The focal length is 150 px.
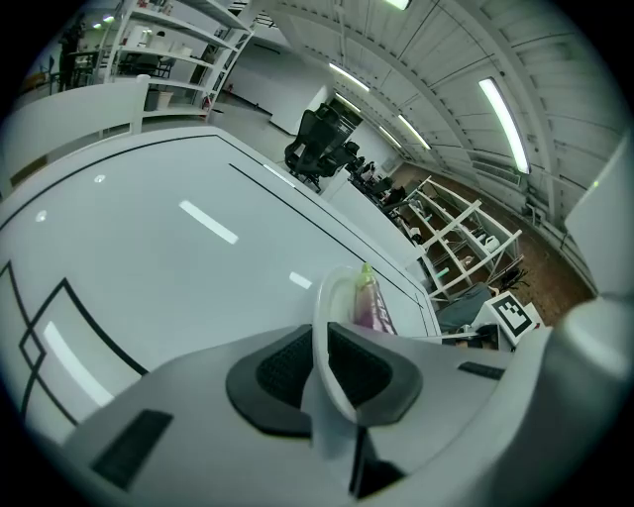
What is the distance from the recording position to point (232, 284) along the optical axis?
0.122m

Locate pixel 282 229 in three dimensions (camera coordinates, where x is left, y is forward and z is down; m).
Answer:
(0.050, 0.209, -0.034)

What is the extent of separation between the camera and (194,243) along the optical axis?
0.388ft

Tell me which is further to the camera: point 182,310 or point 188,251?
point 188,251

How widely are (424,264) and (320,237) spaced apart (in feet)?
9.527

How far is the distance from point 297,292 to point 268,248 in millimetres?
63

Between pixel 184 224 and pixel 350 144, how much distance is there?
3062 millimetres

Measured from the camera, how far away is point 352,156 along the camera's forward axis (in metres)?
2.404

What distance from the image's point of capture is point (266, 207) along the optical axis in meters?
0.217

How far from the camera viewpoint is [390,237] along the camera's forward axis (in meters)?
0.432

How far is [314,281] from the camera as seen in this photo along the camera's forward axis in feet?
0.612

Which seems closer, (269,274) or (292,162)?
(269,274)

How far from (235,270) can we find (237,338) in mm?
61

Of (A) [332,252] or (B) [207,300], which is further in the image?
(A) [332,252]

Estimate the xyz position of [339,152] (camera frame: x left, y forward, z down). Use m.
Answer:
(-0.379, 2.340, -1.765)

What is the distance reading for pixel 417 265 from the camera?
2.418 metres

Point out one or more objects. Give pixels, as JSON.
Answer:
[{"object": "plate", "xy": [322, 327]}, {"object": "eggplant", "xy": [368, 303]}]

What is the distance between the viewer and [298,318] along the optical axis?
0.143 m
